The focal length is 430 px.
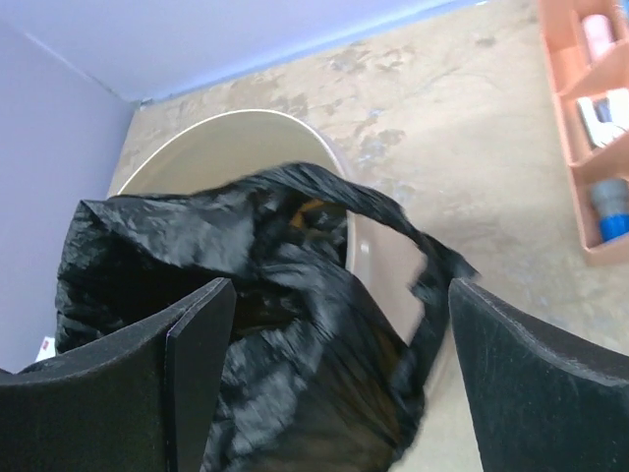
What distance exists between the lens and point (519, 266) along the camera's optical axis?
398mm

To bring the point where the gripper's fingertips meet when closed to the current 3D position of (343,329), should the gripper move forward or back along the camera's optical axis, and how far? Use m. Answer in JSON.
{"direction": "forward", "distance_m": 0.048}

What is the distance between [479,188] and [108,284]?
14.18 inches

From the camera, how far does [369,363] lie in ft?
0.655

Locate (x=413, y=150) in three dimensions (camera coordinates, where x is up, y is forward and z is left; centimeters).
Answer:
(10.2, 51.0, -12.0)

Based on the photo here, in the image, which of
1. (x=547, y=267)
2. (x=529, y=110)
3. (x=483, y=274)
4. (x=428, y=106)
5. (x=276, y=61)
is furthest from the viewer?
(x=276, y=61)

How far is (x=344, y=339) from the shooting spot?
7.73 inches

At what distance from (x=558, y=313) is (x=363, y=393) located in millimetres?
258

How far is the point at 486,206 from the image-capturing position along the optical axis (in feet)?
1.432

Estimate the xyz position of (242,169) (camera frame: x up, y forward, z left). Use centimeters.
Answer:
(5.2, 33.8, 5.6)

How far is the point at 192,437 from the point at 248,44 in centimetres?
71.6

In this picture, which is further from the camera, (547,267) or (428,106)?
(428,106)

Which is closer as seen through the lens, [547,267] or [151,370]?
[151,370]

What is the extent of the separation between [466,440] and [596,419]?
14.11 inches

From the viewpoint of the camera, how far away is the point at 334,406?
194mm

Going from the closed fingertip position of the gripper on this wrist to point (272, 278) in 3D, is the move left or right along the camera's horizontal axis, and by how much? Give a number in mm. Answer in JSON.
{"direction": "left", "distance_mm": 30}

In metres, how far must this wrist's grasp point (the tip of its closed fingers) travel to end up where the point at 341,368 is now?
0.063

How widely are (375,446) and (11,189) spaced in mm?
770

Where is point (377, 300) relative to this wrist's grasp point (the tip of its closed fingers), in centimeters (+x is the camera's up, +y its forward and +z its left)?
(-1.4, 5.9, -2.2)

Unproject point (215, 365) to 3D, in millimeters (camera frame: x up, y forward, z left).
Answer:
(-39, 130, 30)

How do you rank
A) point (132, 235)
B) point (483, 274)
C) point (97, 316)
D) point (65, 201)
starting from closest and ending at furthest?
1. point (132, 235)
2. point (97, 316)
3. point (483, 274)
4. point (65, 201)

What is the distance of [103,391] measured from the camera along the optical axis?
72 millimetres

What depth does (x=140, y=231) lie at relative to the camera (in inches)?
10.58

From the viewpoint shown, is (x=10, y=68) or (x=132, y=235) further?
(x=10, y=68)

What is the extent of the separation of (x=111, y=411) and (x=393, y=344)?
15.3 cm

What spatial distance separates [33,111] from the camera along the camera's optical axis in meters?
0.778

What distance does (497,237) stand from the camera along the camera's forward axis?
1.373 feet
